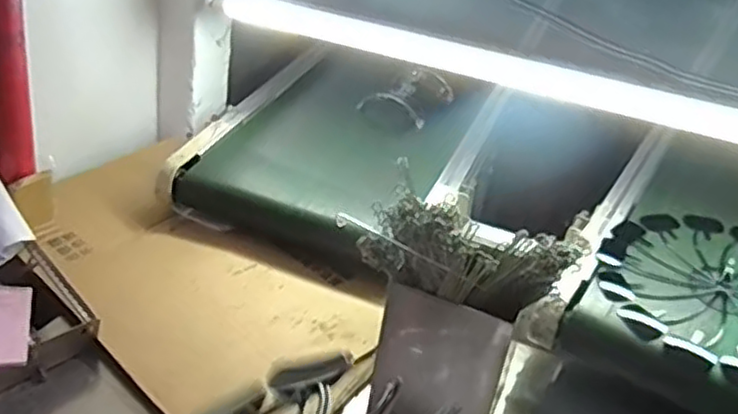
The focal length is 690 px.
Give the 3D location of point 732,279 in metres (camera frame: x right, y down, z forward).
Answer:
(0.507, 0.100, 0.998)

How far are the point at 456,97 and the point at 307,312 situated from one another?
2.083 ft

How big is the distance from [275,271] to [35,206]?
38.5 centimetres

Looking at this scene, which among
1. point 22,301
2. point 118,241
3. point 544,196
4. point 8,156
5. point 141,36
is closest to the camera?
point 22,301

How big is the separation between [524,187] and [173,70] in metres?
0.804

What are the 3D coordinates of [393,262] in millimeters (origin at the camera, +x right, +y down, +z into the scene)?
(27, 63, 787)

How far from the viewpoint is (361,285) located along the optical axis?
3.654 feet

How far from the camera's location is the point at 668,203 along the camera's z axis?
1118 mm

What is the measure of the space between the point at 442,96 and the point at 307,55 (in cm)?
29.8

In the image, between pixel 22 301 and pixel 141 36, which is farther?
pixel 141 36

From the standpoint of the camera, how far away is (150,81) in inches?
51.75

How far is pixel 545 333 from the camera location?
0.951 m

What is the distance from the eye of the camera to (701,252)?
3.438ft

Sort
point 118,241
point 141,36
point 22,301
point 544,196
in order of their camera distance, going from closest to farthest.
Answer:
point 22,301 < point 118,241 < point 141,36 < point 544,196

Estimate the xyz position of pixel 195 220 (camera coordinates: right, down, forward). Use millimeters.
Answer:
(-306, 24, 1197)

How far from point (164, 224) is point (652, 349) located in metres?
0.789

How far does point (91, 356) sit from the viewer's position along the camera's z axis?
91.4 cm

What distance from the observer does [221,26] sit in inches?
53.13

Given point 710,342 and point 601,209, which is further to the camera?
point 601,209

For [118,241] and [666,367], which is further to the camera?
[118,241]

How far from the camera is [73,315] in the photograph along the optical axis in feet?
3.112

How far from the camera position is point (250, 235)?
118.5 centimetres

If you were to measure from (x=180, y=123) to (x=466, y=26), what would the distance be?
32.68 inches
